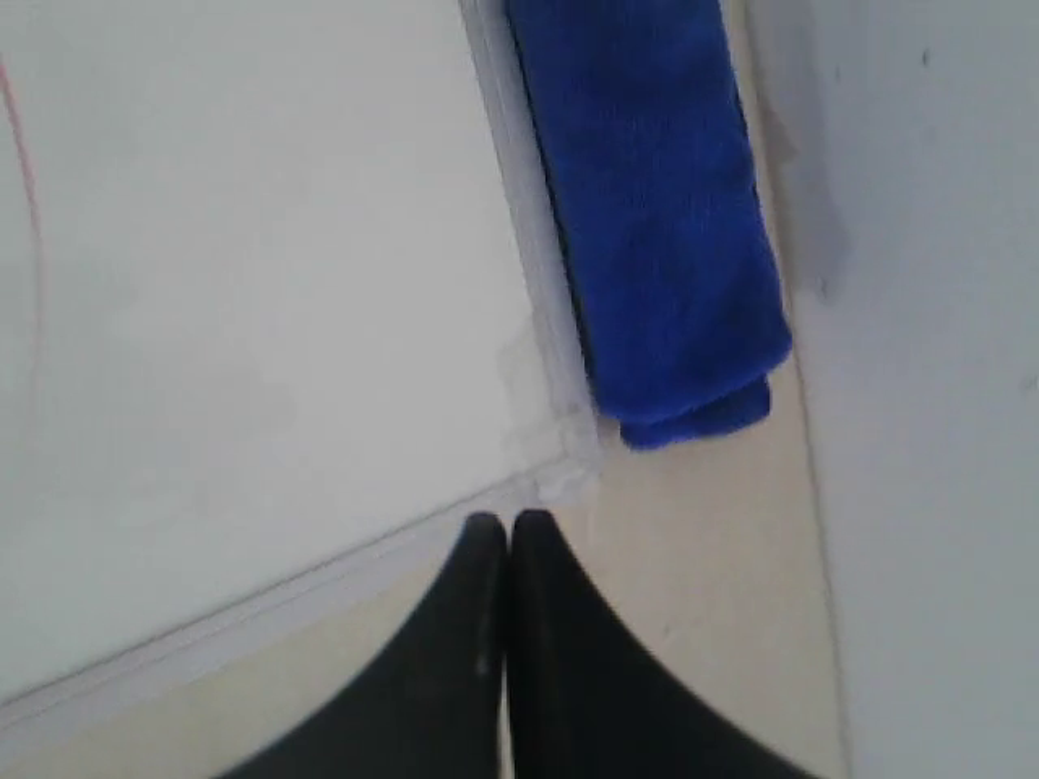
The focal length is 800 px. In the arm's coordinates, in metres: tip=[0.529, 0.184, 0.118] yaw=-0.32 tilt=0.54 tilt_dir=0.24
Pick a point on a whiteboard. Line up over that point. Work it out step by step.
Whiteboard: pixel (276, 331)
Going straight down, the gripper lands at: (310, 433)
Error right in the image ≈ -0.009 m
Error up in the image ≈ 0.030 m
Image right, in the arm's axes = (cos(yaw), sin(yaw)) = (cos(-0.32), sin(-0.32)) = (0.949, -0.315)
Image up, in the arm's axes = (-sin(yaw), cos(yaw)) = (0.315, 0.949)
Move = error right × image right + error up × image up = -0.009 × (0.949, -0.315) + 0.030 × (0.315, 0.949) = (0.001, 0.031) m
Target = tip + move = (0.529, 0.184) + (0.001, 0.031) = (0.530, 0.215) m
Distance to move = √(0.001² + 0.031²) = 0.031 m
Lined up before moving (within 0.02 m)? 0.031 ≥ 0.02, so no
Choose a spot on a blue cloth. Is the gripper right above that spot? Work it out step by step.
Blue cloth: pixel (629, 77)
Going straight down, the gripper lands at: (310, 433)
Error right in the image ≈ 0.085 m
Error up in the image ≈ 0.105 m
Image right, in the arm's axes = (cos(yaw), sin(yaw)) = (cos(-0.32), sin(-0.32)) = (0.949, -0.315)
Image up, in the arm's axes = (-sin(yaw), cos(yaw)) = (0.315, 0.949)
Move = error right × image right + error up × image up = 0.085 × (0.949, -0.315) + 0.105 × (0.315, 0.949) = (0.114, 0.073) m
Target = tip + move = (0.529, 0.184) + (0.114, 0.073) = (0.643, 0.257) m
Distance to move = √(0.114² + 0.073²) = 0.135 m
Lined up (within 0.02 m)? 0.135 ≥ 0.02, so no
